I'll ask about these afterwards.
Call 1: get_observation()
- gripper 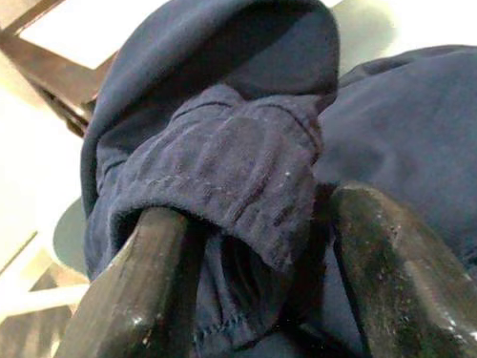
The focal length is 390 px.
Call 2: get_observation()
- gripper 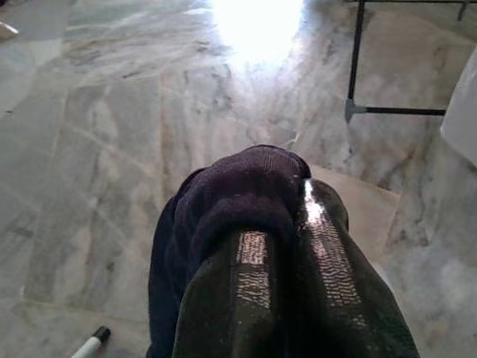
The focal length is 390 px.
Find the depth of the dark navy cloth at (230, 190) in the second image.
That's 3.1 in.
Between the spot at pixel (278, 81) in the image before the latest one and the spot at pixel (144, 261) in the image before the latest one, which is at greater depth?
The spot at pixel (278, 81) in the image before the latest one is further.
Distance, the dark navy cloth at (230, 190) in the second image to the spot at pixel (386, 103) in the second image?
I get 46.6 in.
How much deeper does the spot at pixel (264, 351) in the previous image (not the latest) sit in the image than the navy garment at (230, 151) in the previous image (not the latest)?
Just about 1.0 in.
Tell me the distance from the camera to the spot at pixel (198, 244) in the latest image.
Roughly 2.9 in.
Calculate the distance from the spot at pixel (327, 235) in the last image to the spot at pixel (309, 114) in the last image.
Around 43.5 in.
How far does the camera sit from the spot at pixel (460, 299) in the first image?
The spot at pixel (460, 299) in the first image sits about 2.3 in away.
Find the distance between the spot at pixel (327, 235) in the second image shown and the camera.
I'd estimate 2.7 in.
